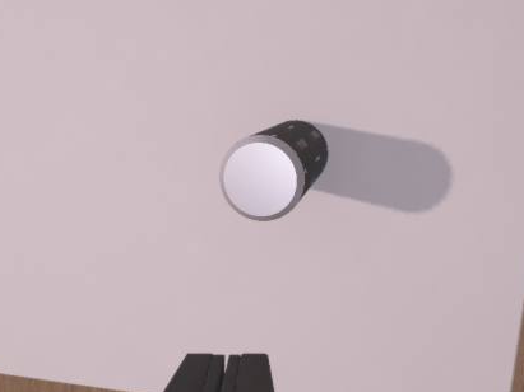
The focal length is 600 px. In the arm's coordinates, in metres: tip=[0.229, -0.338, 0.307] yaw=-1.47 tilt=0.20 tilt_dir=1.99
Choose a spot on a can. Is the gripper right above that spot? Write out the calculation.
Can: at (273, 170)
Spot straight below the gripper: (359, 146)
Gap right in the picture ≈ -0.043 m
Gap up in the picture ≈ 0.000 m
Picture right, in the arm's axes = (cos(yaw), sin(yaw)) = (cos(-1.47), sin(-1.47)) = (0.101, -0.995)
Picture up, in the arm's axes = (-sin(yaw), cos(yaw)) = (0.995, 0.101)
Move = gap right × picture right + gap up × picture up = -0.043 × (0.101, -0.995) + 0.000 × (0.995, 0.101) = (-0.004, 0.043) m
Target = tip + move = (0.229, -0.338) + (-0.004, 0.043) = (0.225, -0.295) m
Distance to move = √((-0.004)² + 0.043²) = 0.043 m
Lined up (within 0.02 m)? 0.043 ≥ 0.02, so no
